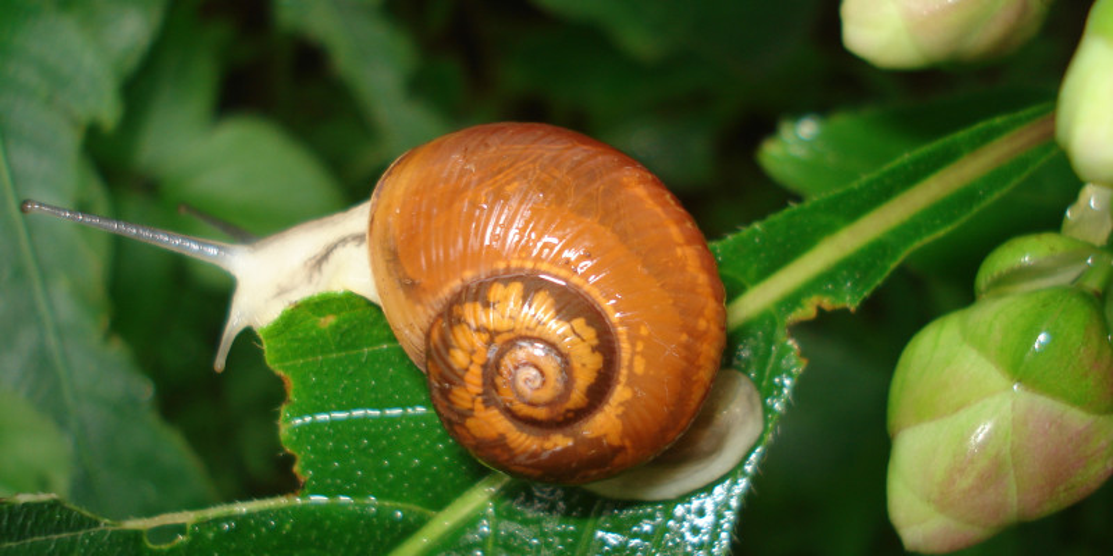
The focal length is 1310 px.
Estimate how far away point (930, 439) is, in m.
0.10
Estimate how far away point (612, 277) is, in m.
0.10
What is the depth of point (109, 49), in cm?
14.2
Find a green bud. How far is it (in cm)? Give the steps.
Pixel: (1033, 264)
Edge pixels: (974, 278), (1099, 249)
Span in pixels = √((1099 − 974)² + (278 − 249)²) = 128 px
True span ≈ 1.0 cm
Depth = focal length × true span / span in pixels = 1310 × 1.0 / 128 = 10.2 cm
